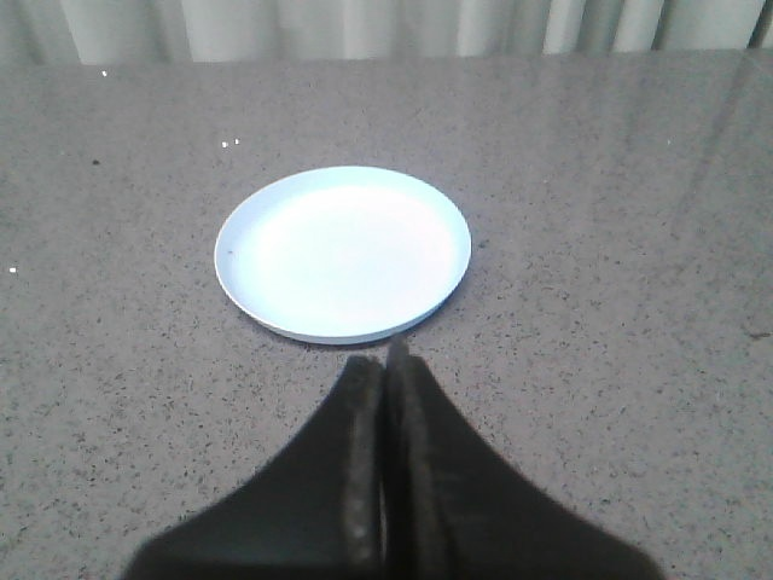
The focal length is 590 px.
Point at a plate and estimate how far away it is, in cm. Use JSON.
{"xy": [336, 254], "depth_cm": 44.8}
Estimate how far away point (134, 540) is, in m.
0.30
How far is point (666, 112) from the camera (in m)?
0.59
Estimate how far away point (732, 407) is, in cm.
34.5
